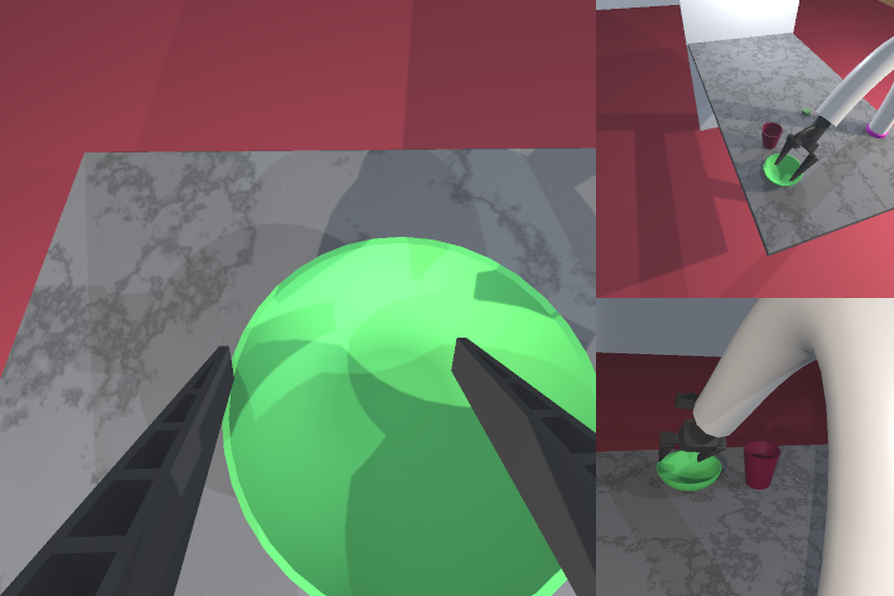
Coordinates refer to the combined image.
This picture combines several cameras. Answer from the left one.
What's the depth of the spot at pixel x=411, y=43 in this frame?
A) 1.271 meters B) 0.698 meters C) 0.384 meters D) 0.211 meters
A
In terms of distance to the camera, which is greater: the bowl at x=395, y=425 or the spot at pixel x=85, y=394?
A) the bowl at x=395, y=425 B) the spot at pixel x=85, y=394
B
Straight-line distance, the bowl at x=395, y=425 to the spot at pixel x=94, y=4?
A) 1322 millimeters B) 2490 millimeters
B
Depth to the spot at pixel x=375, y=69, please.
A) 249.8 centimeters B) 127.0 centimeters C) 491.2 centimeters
B
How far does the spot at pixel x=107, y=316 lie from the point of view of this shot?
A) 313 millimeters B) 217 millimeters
B
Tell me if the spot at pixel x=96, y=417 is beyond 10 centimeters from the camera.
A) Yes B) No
A
